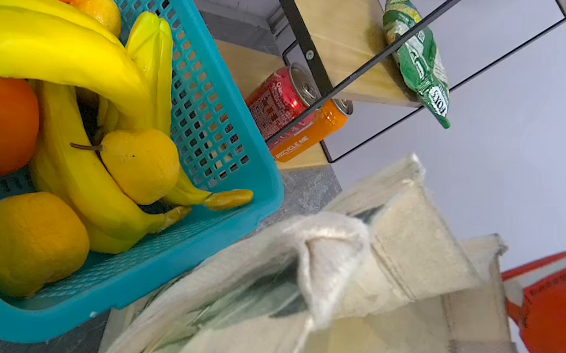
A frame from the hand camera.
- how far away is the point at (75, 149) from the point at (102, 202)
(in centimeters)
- around 3.9 cm
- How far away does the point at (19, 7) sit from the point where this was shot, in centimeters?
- around 20.6 cm
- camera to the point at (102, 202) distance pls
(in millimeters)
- around 254 mm
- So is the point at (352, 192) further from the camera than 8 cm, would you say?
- yes
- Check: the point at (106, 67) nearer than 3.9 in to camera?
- no
